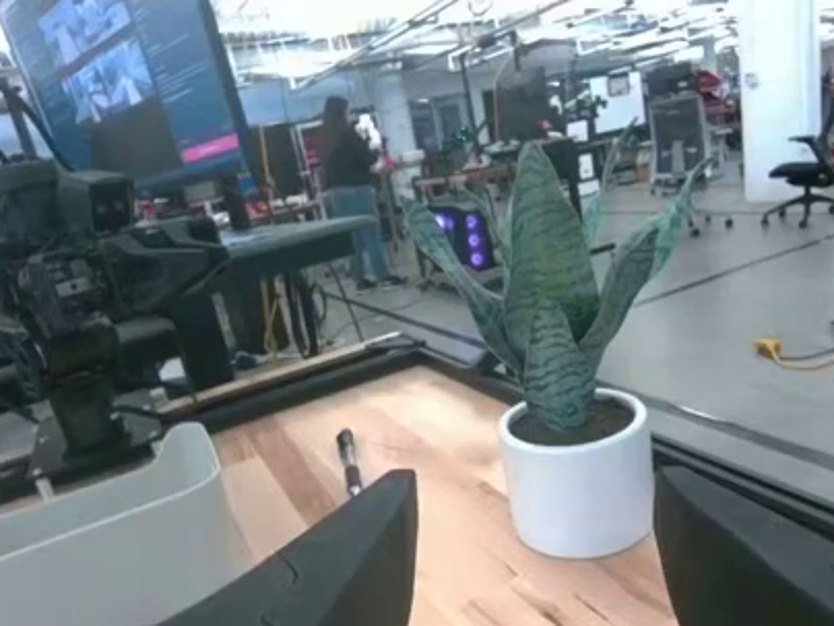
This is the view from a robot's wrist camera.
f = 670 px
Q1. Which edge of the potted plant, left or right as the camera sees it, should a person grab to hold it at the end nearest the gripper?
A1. Left.

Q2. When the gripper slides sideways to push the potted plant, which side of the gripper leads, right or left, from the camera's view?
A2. Right.

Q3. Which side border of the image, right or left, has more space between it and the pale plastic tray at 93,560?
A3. Right.

